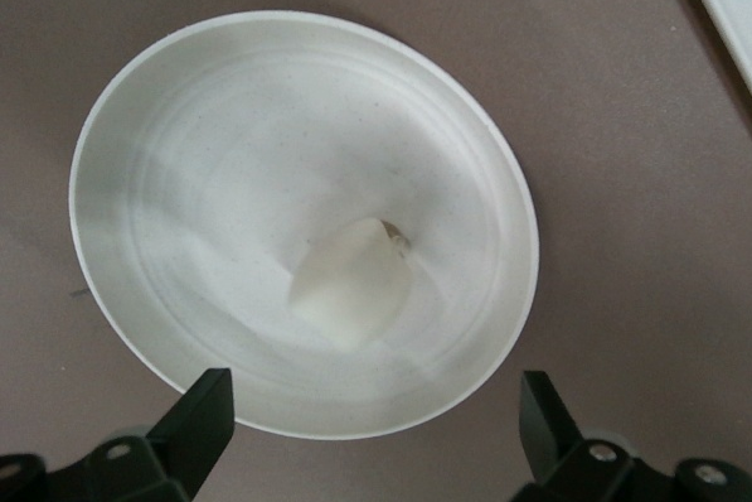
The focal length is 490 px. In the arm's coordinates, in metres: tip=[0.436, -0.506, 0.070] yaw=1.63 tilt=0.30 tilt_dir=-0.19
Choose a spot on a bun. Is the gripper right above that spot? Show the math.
Bun: at (354, 283)
Spot straight below the gripper: (393, 306)
Gap right in the picture ≈ -0.016 m
Gap up in the picture ≈ 0.013 m
Picture right, in the arm's axes = (cos(yaw), sin(yaw)) = (cos(1.63), sin(1.63)) = (-0.059, 0.998)
Picture up, in the arm's axes = (-sin(yaw), cos(yaw)) = (-0.998, -0.059)
Move = gap right * picture right + gap up * picture up = -0.016 * (-0.059, 0.998) + 0.013 * (-0.998, -0.059) = (-0.012, -0.017) m
New position = tip + move = (0.436, -0.506) + (-0.012, -0.017) = (0.424, -0.523) m
Length of the move = sqrt((-0.012)^2 + (-0.017)^2) = 0.021 m
Lined up (within 0.02 m)? 0.021 >= 0.02, so no
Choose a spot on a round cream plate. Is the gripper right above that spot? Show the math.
Round cream plate: at (102, 159)
Spot straight below the gripper: (393, 306)
Gap right in the picture ≈ -0.117 m
Gap up in the picture ≈ 0.068 m
Picture right, in the arm's axes = (cos(yaw), sin(yaw)) = (cos(1.63), sin(1.63)) = (-0.059, 0.998)
Picture up, in the arm's axes = (-sin(yaw), cos(yaw)) = (-0.998, -0.059)
Move = gap right * picture right + gap up * picture up = -0.117 * (-0.059, 0.998) + 0.068 * (-0.998, -0.059) = (-0.061, -0.121) m
New position = tip + move = (0.436, -0.506) + (-0.061, -0.121) = (0.375, -0.627) m
Length of the move = sqrt((-0.061)^2 + (-0.121)^2) = 0.136 m
Lined up (within 0.02 m)? 0.136 >= 0.02, so no
